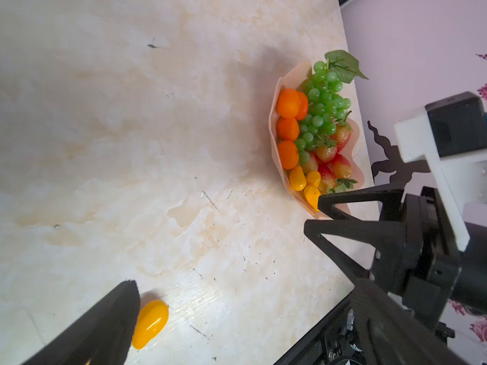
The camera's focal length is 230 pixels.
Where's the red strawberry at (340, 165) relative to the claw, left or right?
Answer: Right, I think.
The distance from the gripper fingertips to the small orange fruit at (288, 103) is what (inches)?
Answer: The fingertips are 11.2 in from the small orange fruit at (288, 103).
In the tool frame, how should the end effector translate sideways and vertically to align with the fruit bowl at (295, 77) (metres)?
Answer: The sideways and vertical offset from the gripper's axis to the fruit bowl at (295, 77) is 0.087 m to the right and 0.041 m up.
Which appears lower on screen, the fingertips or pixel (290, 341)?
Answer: Pixel (290, 341) is lower in the photo.
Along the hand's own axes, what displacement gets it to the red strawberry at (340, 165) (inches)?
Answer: The TCP reaches the red strawberry at (340, 165) after a tool-frame translation of 6.8 in to the right, 3.5 in down and 11.6 in forward.
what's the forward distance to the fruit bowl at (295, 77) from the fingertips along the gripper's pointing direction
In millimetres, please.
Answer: 328 mm forward.
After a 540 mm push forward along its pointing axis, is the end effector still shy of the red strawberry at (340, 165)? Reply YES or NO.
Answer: NO
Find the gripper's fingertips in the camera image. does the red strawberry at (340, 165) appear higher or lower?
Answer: In the camera image, the red strawberry at (340, 165) appears higher than the gripper's fingertips.
